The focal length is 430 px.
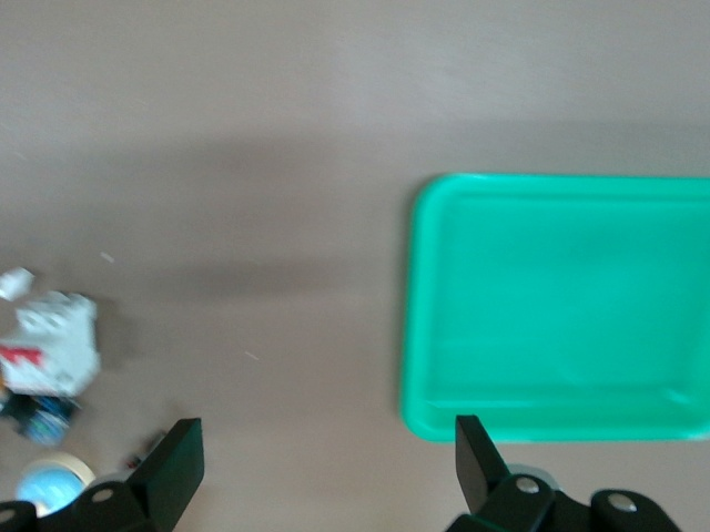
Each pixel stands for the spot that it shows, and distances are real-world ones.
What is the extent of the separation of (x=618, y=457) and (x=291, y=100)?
19.97 inches

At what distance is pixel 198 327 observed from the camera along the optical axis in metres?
0.41

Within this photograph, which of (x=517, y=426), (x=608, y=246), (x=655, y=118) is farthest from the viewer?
(x=517, y=426)

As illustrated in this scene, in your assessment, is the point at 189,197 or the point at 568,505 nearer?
the point at 568,505

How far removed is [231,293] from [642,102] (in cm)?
39.3

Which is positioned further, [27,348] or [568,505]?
[27,348]

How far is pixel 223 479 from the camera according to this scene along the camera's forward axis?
0.47m

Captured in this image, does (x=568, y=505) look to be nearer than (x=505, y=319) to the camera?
Yes

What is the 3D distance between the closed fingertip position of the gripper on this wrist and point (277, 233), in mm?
243

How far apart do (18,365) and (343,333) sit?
270 mm

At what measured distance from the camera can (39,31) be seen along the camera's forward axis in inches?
12.79

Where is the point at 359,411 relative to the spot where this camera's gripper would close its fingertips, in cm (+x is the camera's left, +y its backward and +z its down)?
(-1.3, -28.1, 9.0)

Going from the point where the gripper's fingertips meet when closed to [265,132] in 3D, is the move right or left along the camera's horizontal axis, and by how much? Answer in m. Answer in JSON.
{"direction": "left", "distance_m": 0.065}

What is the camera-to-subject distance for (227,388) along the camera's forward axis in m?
0.43

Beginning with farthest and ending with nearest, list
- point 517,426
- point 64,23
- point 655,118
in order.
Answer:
1. point 517,426
2. point 655,118
3. point 64,23

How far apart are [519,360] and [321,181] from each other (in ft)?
0.87

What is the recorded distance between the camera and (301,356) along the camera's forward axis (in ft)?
1.38

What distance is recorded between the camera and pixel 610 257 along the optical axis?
0.40 m

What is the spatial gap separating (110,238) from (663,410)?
57.1 cm

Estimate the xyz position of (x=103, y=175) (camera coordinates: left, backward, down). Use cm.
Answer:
(21.5, -36.0, -7.8)

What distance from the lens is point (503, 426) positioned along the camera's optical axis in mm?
431

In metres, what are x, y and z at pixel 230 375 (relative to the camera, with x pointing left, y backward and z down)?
(0.127, -0.426, 0.107)

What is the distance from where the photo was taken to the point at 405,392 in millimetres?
414

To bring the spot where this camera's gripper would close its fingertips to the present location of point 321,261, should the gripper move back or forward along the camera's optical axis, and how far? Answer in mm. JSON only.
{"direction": "forward", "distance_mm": 227}

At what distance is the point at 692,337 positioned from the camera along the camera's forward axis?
429mm

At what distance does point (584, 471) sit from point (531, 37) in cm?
45.4

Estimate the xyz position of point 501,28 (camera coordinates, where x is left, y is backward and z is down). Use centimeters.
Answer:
(-11.3, -33.4, -18.8)
